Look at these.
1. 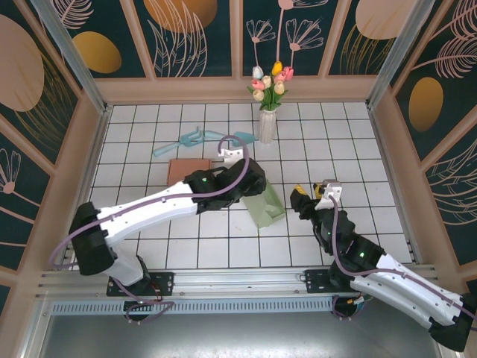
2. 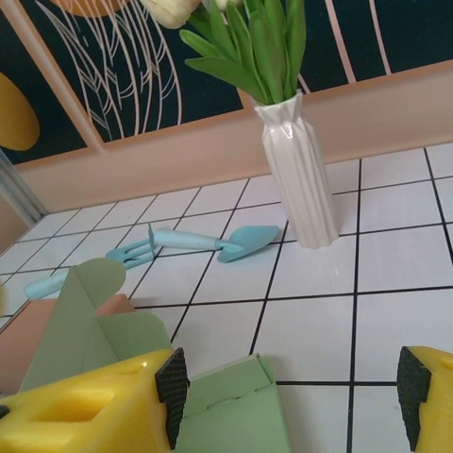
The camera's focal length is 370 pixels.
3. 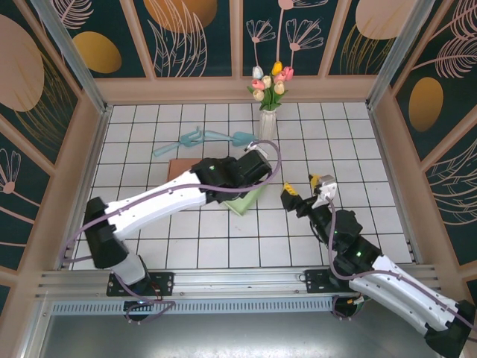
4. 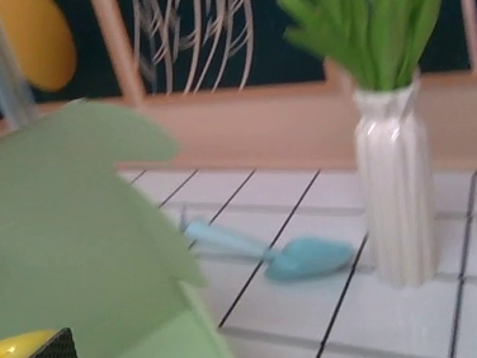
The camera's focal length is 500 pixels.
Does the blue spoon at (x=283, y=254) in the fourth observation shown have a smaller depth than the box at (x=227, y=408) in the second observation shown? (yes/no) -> no
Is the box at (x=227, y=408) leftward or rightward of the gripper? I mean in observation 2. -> left
